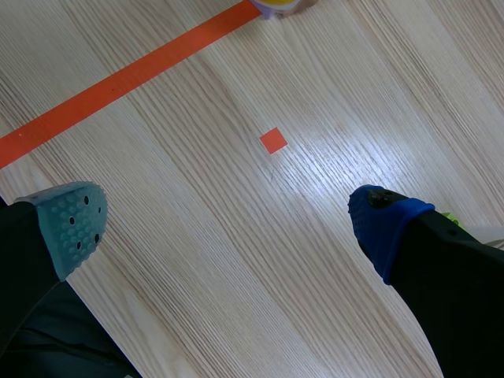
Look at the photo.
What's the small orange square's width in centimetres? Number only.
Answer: 2.0
